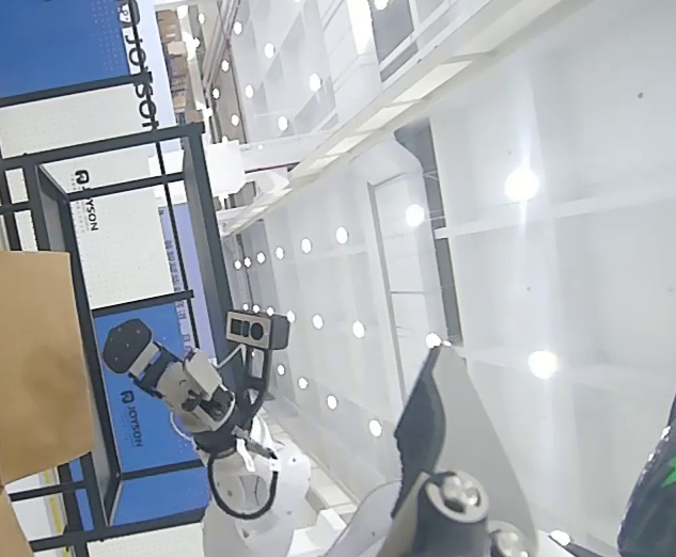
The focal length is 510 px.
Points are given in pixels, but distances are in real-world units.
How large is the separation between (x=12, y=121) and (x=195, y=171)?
279.9 cm

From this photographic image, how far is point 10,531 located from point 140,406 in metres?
2.889

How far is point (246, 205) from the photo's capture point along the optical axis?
22.397 feet

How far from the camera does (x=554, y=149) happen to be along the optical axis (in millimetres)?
4825

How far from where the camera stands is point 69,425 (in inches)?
19.66

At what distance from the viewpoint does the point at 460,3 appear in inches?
196.98

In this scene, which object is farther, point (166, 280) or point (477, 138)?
point (477, 138)

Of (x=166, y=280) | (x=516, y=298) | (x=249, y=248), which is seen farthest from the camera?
(x=249, y=248)

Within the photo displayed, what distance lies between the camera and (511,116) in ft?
16.521

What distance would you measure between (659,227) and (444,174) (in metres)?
1.803

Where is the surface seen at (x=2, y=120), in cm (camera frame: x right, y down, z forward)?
(-212.9, -107.9, 296.7)

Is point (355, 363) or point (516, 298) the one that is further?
point (355, 363)

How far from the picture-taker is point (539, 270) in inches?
194.49

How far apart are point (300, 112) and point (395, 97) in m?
1.633

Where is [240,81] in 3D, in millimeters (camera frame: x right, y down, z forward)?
(-1197, -2500, 6611)

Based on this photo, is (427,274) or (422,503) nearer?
(422,503)

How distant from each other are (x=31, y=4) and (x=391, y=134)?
12.947 ft

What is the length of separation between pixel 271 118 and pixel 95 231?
4.185 meters

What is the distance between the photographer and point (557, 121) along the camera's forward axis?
15.772 ft

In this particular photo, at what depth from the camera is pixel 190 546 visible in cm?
296.9

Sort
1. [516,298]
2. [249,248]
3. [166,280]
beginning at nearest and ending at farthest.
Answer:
[166,280] → [516,298] → [249,248]

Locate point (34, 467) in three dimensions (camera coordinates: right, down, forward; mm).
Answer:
(-296, 190, 443)

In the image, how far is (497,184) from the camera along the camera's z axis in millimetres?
5147
